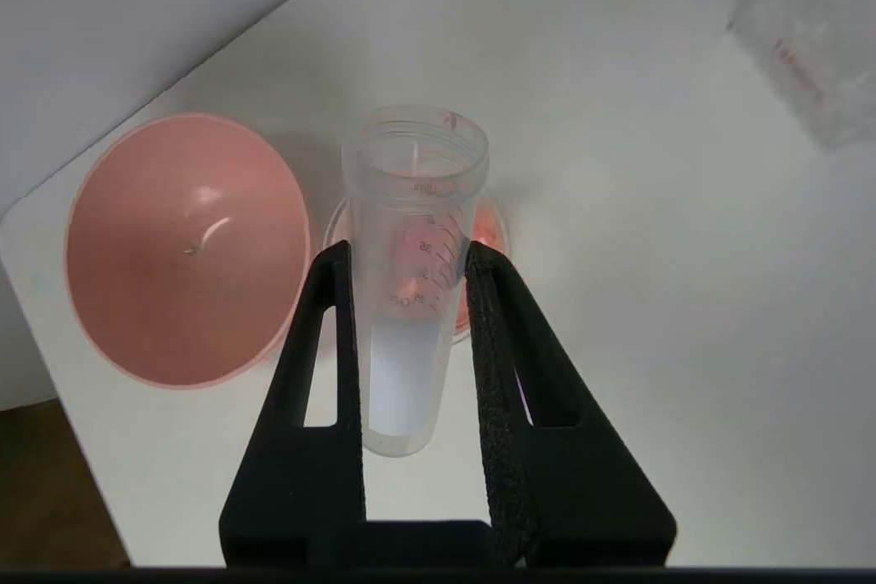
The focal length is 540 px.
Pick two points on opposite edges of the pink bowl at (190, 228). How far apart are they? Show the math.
Real size ~ 14.9 cm
Edge pixels: (143, 381), (227, 120)
Apparent size = sqrt((227 - 143)**2 + (381 - 120)**2) = 274 px
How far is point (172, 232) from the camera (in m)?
0.35
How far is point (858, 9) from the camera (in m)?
0.28
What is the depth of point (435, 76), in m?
0.34
